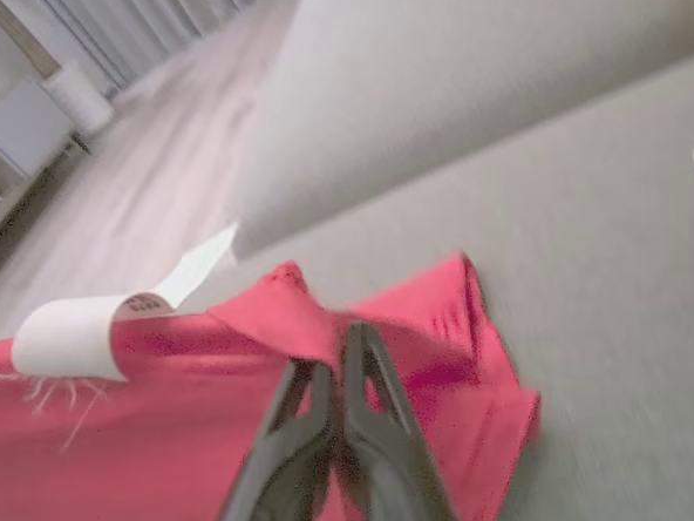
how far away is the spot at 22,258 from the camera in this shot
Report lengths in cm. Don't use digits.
Two hundred thirty-two centimetres.

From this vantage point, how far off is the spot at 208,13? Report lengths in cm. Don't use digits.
Three hundred fifty-six centimetres.

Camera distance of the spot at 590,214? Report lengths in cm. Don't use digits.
Thirty-one centimetres.

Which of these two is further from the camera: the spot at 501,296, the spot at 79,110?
The spot at 79,110.

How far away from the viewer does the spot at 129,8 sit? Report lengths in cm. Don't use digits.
Three hundred fifty-seven centimetres.

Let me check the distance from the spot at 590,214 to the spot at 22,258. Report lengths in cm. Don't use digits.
Two hundred forty-eight centimetres.

